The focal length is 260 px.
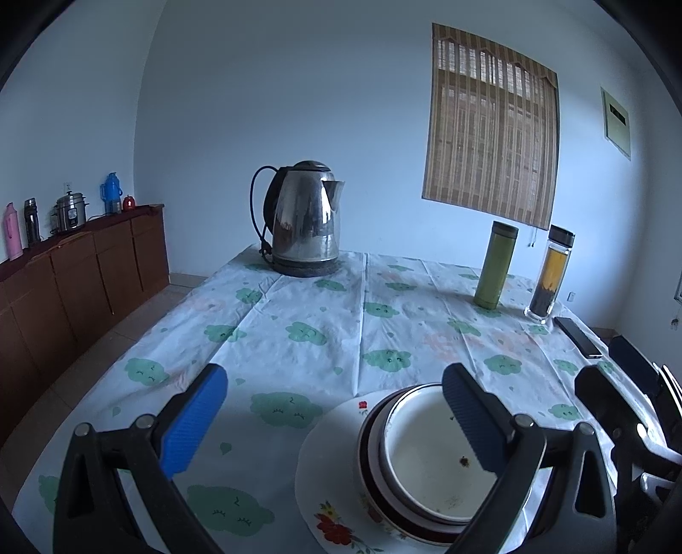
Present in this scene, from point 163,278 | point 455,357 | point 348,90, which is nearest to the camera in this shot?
point 455,357

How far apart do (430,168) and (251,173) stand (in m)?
1.291

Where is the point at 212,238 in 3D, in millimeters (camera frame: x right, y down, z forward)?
(-1002, -436, 1963)

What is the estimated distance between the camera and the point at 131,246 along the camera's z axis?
1.579 metres

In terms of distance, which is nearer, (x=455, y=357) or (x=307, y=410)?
(x=307, y=410)

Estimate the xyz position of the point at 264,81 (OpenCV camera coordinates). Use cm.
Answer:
(-49.8, -152.5, 138.4)

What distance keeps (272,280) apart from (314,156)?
55.49 inches

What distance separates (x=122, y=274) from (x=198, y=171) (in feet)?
3.321

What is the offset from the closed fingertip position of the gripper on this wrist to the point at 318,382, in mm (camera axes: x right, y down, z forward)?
(-17, 70, 157)

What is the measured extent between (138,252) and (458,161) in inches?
100.38

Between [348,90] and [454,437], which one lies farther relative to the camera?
[348,90]

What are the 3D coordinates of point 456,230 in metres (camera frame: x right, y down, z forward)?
(0.895, -0.446, 1.713)

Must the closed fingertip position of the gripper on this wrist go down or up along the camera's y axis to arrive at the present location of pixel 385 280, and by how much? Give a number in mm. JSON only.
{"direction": "up", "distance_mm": 60}

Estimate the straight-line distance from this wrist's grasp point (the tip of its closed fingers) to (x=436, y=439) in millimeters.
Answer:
117

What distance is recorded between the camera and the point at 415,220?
1.725 metres

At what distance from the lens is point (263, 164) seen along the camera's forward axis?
167.3cm

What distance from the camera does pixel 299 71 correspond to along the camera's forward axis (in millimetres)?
1338

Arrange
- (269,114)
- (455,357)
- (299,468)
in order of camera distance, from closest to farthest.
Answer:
1. (299,468)
2. (455,357)
3. (269,114)

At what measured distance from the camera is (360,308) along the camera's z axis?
45.2 centimetres

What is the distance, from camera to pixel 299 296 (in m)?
0.475

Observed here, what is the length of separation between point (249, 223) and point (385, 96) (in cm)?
136.6

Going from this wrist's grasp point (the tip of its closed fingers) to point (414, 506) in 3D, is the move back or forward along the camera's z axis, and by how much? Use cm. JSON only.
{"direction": "back", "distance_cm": 3.9}

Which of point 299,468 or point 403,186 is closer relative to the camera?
point 299,468

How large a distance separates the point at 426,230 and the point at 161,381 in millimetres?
1816

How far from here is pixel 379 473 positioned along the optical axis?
11.1 cm

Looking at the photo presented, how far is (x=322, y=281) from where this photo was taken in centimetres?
54.3

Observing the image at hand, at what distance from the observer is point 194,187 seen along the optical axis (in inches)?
70.42
